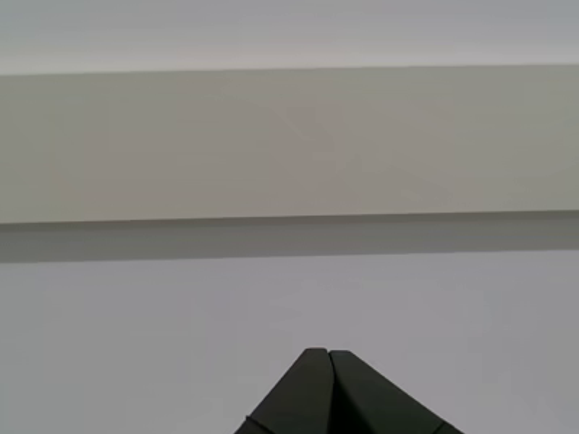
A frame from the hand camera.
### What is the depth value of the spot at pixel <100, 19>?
43.8 centimeters

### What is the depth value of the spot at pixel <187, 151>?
40.0 centimeters

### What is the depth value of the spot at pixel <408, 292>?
51.3 centimeters

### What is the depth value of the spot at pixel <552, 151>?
41.7 centimeters

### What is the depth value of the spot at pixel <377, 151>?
41.0 centimeters

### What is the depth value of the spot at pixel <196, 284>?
50.3 centimeters

